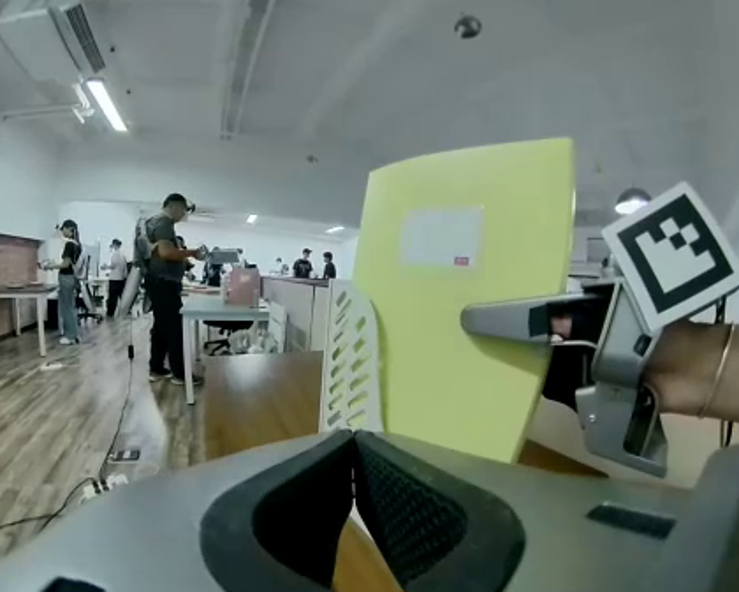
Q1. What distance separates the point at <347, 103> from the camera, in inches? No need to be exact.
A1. 128

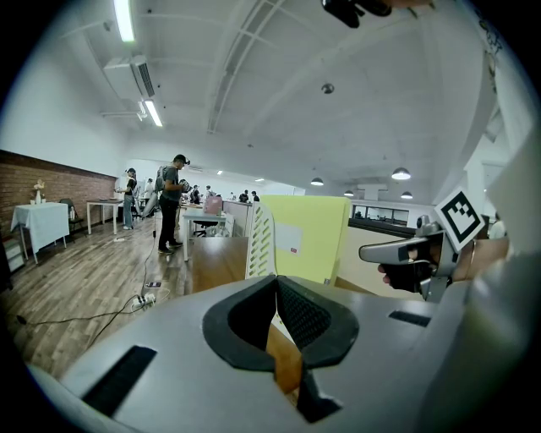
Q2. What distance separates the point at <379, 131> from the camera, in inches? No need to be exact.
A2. 103

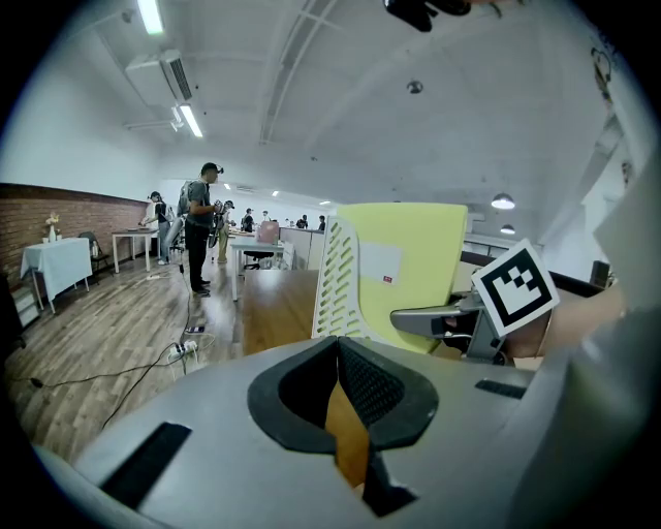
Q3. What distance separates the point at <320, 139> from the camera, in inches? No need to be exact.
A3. 134

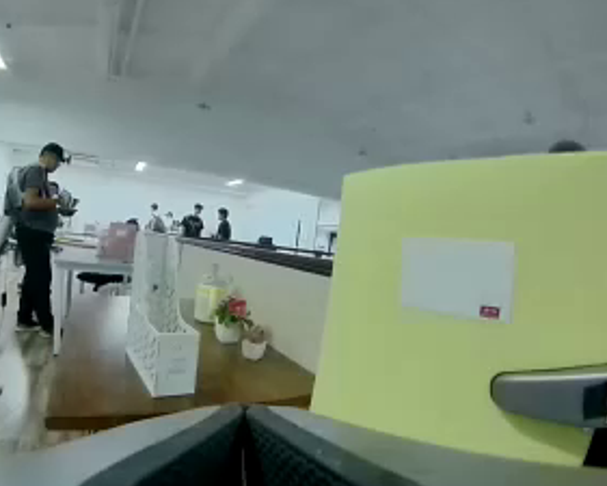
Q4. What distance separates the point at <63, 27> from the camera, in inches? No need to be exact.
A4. 113

